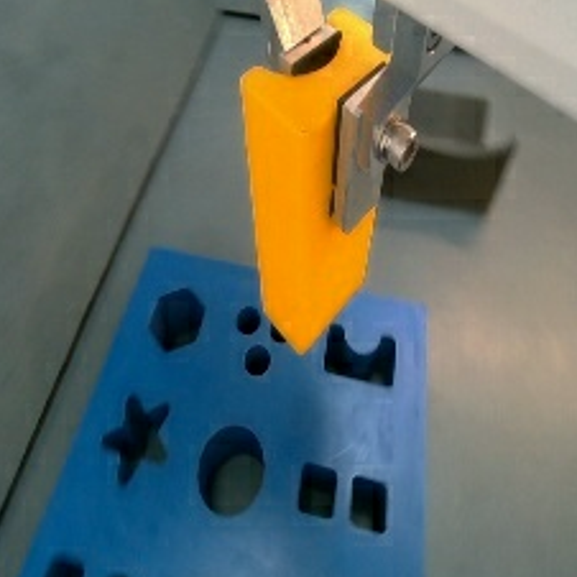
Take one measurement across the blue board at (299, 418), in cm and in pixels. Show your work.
Physical span: about 23.1 cm
Edge pixels: (85, 418), (425, 418)
Span in the image = 425 - 85 = 340 px
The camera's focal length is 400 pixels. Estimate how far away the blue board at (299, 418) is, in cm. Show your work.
Distance = focal length * physical span / span in the image = 400 * 23.1 / 340 = 27.2 cm
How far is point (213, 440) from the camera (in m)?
0.269
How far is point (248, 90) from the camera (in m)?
0.120
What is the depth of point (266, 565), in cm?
23.1
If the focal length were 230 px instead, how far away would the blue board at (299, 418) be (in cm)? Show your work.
Distance = focal length * physical span / span in the image = 230 * 23.1 / 340 = 15.6 cm
